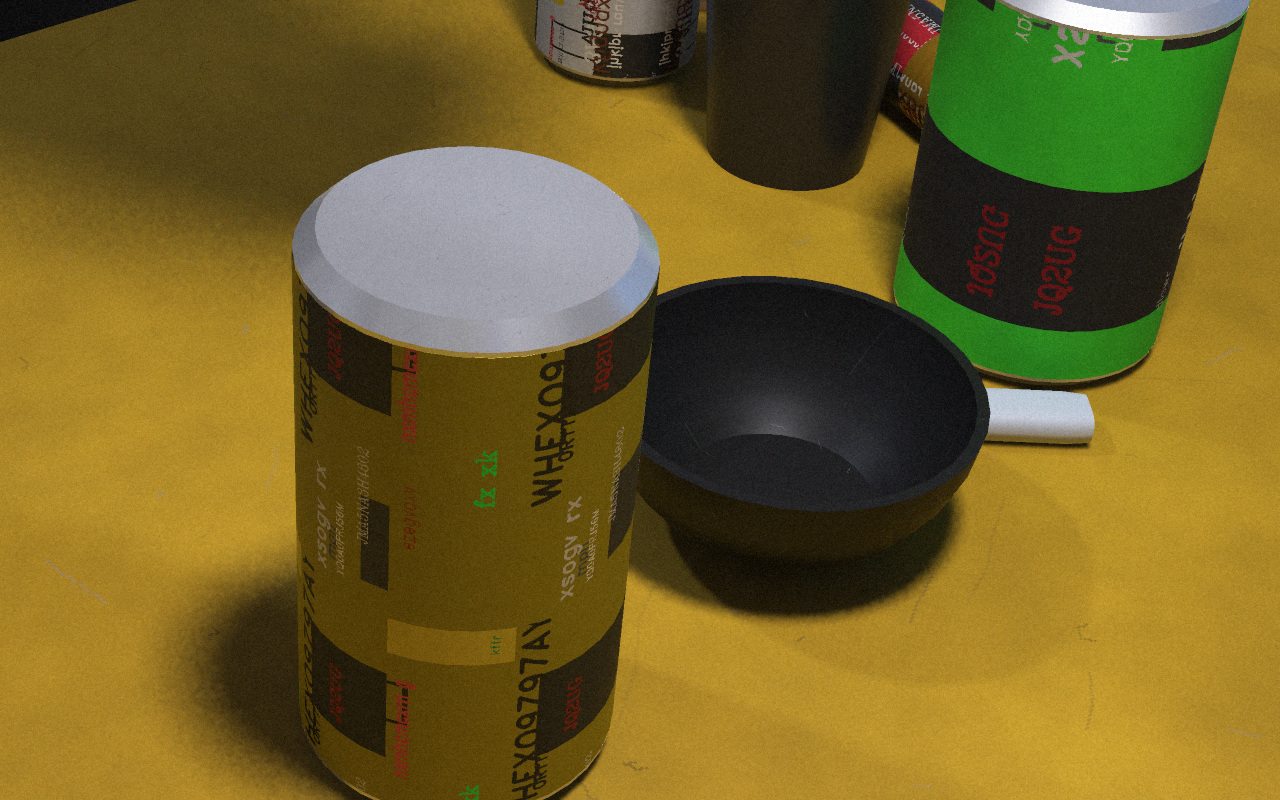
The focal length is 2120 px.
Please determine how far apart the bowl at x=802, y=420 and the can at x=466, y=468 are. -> 7.1 inches
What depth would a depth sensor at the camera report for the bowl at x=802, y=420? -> 21.0 inches
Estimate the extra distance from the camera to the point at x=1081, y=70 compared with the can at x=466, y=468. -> 5.5 inches
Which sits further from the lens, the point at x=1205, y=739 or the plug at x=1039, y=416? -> The plug at x=1039, y=416
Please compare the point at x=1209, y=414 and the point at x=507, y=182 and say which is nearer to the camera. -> The point at x=507, y=182
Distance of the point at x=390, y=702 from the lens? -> 16.0 inches
